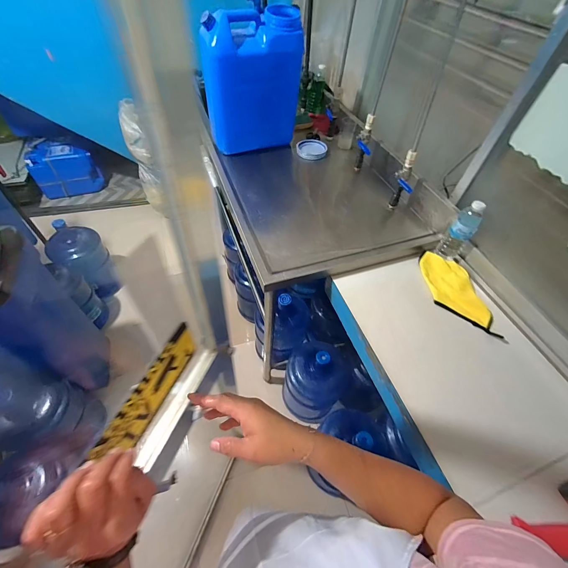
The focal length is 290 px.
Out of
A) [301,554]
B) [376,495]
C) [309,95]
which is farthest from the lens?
[309,95]

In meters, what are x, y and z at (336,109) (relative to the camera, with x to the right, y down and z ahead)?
(0.212, -0.709, 1.171)

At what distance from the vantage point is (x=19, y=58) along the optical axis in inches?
66.44

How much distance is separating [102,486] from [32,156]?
8.659 ft

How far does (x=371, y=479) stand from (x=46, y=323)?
3.858 feet

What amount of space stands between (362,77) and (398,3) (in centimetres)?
25.3

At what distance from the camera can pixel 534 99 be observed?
663 millimetres

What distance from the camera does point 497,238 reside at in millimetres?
880

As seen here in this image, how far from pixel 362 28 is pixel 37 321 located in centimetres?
163.4

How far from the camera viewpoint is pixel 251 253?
32.67 inches

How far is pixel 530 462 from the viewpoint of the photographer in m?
0.581

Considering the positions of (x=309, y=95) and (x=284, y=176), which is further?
(x=309, y=95)

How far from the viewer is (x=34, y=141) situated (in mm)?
2102

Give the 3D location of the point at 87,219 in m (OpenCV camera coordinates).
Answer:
(-1.292, -0.422, 1.892)

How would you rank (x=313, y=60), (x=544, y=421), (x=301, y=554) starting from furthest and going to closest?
1. (x=313, y=60)
2. (x=544, y=421)
3. (x=301, y=554)

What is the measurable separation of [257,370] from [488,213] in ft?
3.998

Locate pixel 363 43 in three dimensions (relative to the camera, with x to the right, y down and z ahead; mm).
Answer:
(318, -961, 1149)

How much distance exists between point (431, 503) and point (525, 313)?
0.646 m

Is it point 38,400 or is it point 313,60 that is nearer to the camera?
point 38,400

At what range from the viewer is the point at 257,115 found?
3.434 feet

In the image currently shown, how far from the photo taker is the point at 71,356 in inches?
43.68

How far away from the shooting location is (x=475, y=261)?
0.866 m

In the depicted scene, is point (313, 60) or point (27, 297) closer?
point (27, 297)
